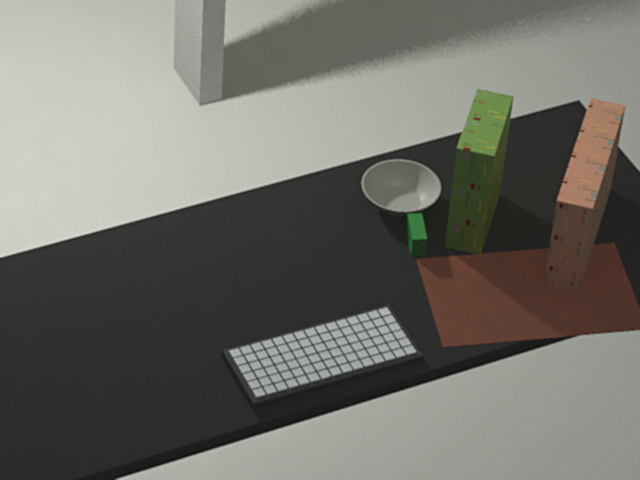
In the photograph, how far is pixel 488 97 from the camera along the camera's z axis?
436.4 cm

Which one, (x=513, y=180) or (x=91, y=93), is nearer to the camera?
(x=513, y=180)

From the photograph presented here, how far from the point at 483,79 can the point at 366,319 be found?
171.9 cm

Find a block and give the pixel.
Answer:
[416,234]

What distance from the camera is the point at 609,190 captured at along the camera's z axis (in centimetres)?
452.2

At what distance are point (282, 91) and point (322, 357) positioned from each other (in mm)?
1702

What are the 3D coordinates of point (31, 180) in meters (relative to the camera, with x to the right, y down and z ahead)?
(-0.614, -0.127, 5.518)

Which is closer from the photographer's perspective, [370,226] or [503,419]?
[370,226]

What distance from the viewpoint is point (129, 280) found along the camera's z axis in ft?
14.121

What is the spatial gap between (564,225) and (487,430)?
2.924 feet

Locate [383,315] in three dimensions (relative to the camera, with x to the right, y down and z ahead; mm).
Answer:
(104, 124, 4253)

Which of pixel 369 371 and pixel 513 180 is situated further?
pixel 513 180

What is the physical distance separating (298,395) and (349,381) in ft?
0.294

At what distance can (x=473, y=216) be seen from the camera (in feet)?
14.266

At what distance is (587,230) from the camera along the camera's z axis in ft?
13.940

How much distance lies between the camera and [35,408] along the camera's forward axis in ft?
13.369

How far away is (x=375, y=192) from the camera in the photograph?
449.1 centimetres

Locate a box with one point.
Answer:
(584, 195)

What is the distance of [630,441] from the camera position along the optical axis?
5052 mm
